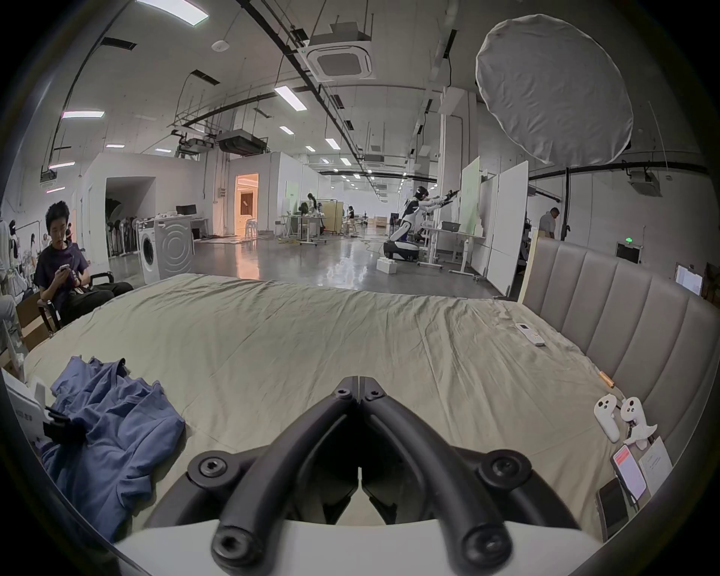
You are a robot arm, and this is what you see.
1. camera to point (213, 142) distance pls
Roughly 503.2 cm from the viewpoint.
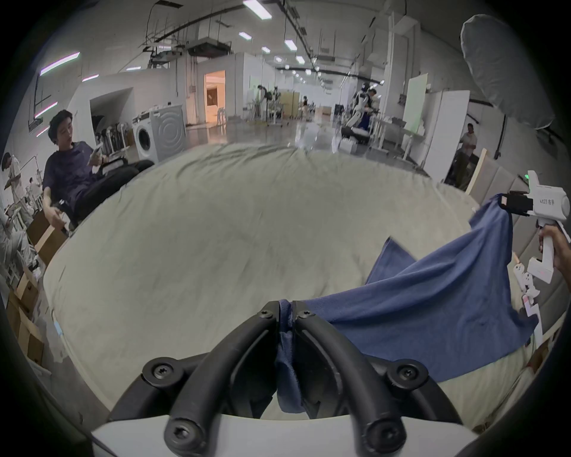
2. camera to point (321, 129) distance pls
Roughly 463.1 cm from the viewpoint.
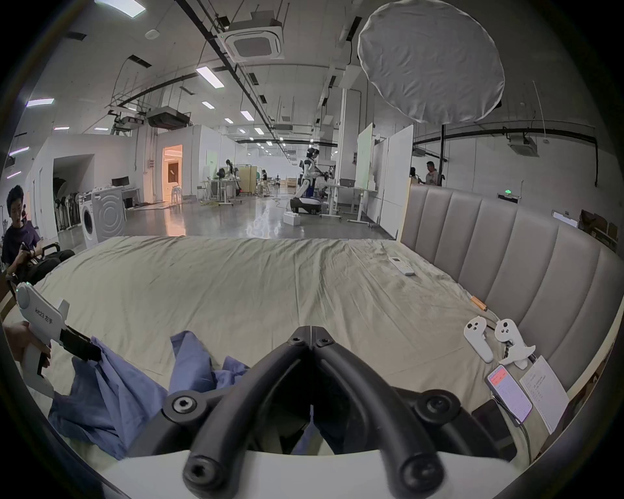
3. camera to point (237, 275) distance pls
Roughly 56.2 cm from the viewpoint.
